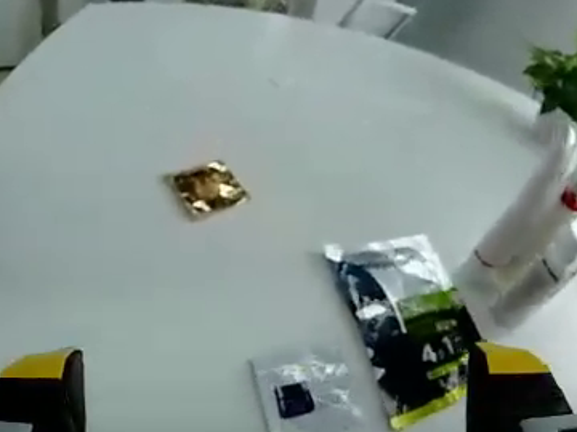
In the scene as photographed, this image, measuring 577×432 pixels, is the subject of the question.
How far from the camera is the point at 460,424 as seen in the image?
0.198 metres

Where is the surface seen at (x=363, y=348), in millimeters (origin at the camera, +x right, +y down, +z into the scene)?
(55, 97, 232)

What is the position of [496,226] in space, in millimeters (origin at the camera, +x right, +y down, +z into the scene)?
(190, 11, 269)

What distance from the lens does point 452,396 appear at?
21.4cm

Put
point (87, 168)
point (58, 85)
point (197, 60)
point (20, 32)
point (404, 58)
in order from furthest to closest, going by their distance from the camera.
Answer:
point (20, 32), point (404, 58), point (197, 60), point (58, 85), point (87, 168)

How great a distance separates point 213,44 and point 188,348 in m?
0.584

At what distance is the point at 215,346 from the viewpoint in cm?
20.7

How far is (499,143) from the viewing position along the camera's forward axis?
64.3cm

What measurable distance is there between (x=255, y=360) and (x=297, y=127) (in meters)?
0.304

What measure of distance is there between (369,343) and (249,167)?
0.206 m

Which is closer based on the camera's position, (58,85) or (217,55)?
(58,85)

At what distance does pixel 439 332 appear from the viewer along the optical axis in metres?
0.252

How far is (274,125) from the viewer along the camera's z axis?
0.415 meters

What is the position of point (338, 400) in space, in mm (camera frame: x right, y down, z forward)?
(35, 122, 199)

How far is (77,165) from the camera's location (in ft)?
0.925

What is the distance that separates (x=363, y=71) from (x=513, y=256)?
547mm

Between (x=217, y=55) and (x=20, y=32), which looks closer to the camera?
(x=217, y=55)

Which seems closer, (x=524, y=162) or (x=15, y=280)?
(x=15, y=280)

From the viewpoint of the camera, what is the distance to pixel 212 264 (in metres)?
0.250

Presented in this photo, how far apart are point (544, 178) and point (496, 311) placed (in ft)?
0.451

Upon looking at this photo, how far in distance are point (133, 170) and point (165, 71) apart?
0.247m

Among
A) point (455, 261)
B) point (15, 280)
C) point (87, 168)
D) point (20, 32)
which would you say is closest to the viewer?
point (15, 280)

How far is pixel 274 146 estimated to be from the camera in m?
0.382
